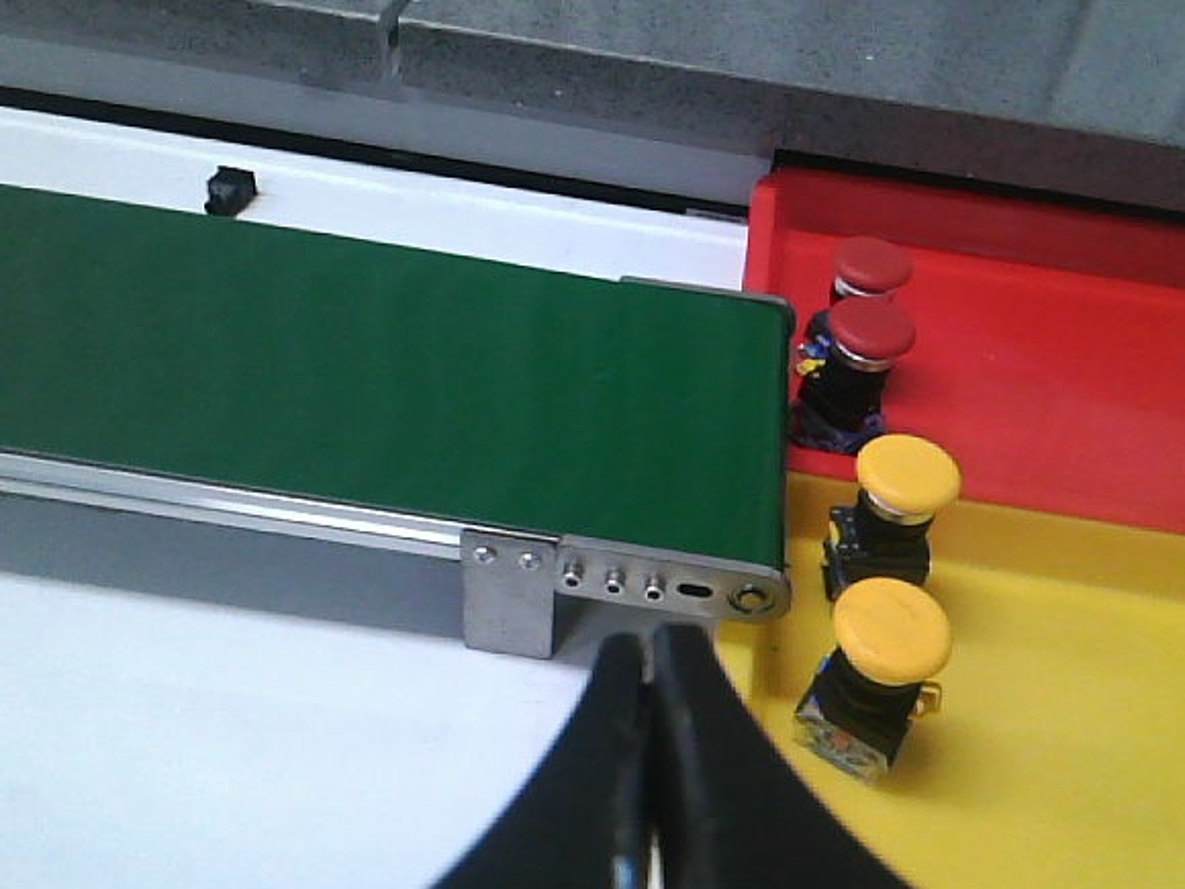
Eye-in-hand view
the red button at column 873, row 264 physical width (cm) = 3.4
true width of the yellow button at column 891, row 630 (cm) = 3.5
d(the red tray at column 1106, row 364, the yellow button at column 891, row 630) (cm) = 30.1
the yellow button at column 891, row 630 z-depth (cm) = 31.8
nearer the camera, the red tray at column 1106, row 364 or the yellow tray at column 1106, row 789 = yellow tray
